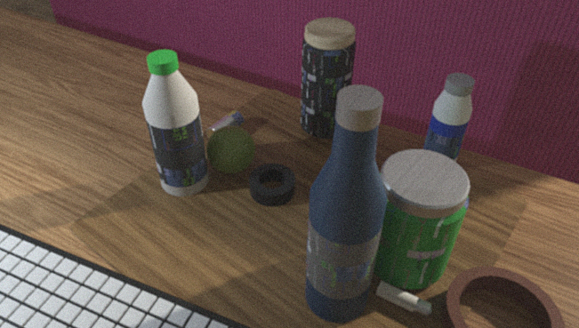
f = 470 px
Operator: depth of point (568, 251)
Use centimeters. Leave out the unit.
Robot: 50.8
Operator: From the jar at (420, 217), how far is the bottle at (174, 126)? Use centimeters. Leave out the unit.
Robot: 26.1
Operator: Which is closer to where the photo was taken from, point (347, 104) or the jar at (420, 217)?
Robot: point (347, 104)
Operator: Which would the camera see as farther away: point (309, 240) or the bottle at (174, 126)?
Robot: bottle at (174, 126)
